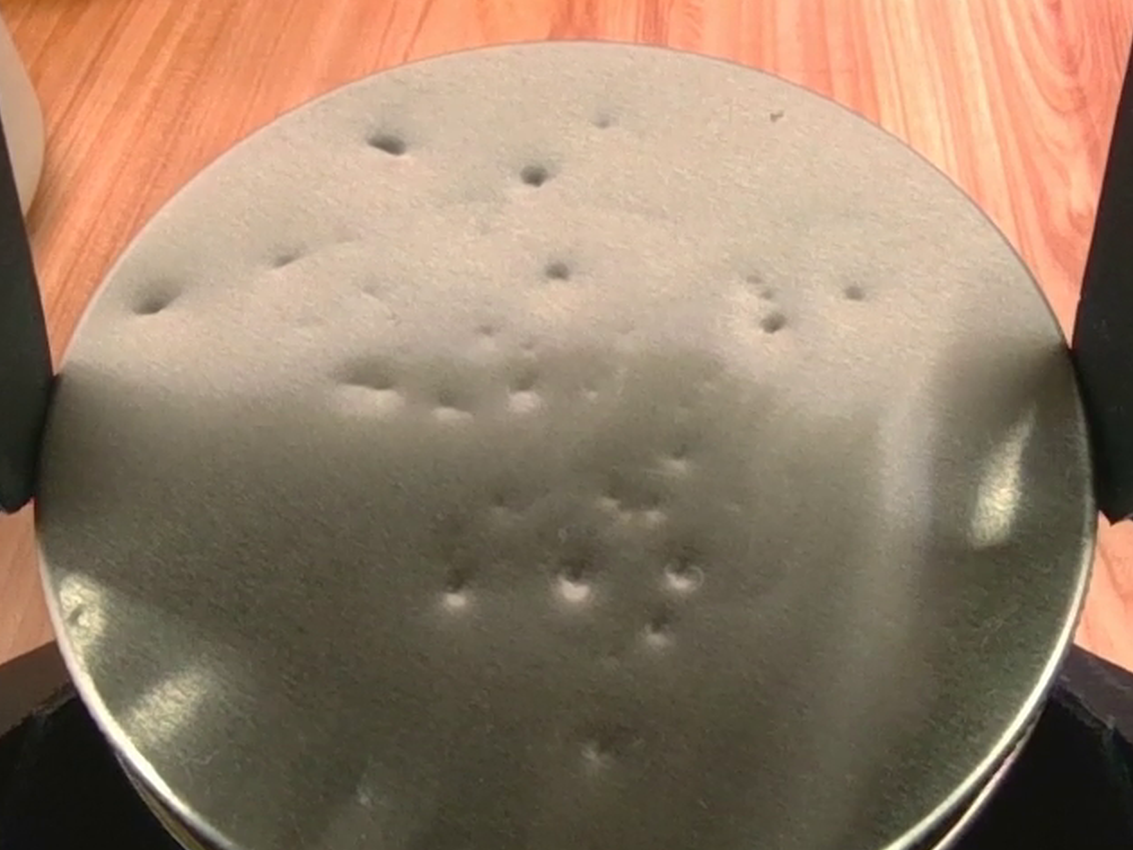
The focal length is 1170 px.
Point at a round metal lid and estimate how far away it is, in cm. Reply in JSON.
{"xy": [548, 681], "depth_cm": 7.6}
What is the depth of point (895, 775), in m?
0.07
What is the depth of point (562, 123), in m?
0.10
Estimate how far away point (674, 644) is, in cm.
7.7
